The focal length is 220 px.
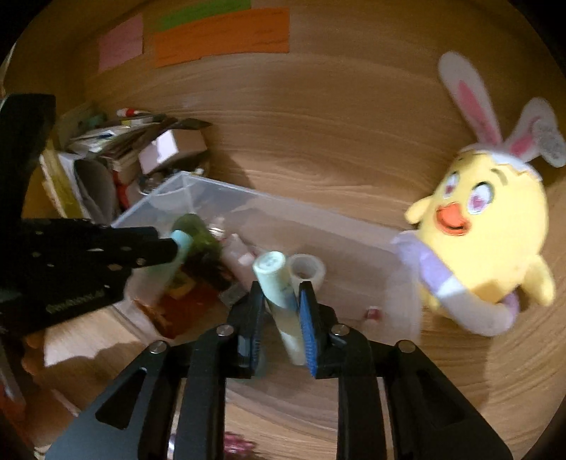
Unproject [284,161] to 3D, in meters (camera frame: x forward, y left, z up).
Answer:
(0.282, -0.007, 0.099)

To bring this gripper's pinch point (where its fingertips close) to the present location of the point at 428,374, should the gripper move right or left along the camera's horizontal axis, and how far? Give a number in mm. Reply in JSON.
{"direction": "right", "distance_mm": 48}

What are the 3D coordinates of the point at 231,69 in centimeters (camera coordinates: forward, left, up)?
(21.3, 6.0, 20.9)

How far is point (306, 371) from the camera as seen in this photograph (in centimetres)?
15.4

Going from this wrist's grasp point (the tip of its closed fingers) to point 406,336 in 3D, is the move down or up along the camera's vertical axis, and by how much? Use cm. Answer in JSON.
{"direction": "down", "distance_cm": 2.9}

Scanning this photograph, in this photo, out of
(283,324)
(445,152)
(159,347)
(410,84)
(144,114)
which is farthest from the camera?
(144,114)

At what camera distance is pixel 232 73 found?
0.216 meters

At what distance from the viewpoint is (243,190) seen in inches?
8.08

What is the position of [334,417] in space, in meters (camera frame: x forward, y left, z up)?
(0.123, -0.043, -0.143)

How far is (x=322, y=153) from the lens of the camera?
10.20 inches

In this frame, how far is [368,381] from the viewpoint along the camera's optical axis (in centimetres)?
4.9

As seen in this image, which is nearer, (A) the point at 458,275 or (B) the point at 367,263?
(A) the point at 458,275

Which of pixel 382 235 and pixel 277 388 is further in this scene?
pixel 382 235

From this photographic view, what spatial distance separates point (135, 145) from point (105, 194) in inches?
3.67

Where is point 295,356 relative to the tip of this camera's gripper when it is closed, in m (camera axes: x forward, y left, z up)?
(0.012, -0.011, -0.051)

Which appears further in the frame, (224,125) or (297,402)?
(224,125)

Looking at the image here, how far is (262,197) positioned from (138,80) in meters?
0.316

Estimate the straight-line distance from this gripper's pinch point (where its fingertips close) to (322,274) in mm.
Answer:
76

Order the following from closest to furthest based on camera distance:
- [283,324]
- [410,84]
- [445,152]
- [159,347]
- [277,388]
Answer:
[159,347] → [283,324] → [277,388] → [410,84] → [445,152]

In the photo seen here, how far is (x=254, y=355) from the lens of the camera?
0.223 ft

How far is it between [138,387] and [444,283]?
0.619 ft

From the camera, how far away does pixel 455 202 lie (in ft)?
0.476

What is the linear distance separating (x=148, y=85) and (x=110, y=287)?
13.51 inches

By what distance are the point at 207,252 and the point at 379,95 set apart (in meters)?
0.249

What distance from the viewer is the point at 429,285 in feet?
0.455

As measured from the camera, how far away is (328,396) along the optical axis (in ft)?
0.448

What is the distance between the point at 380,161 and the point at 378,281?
14.4 centimetres
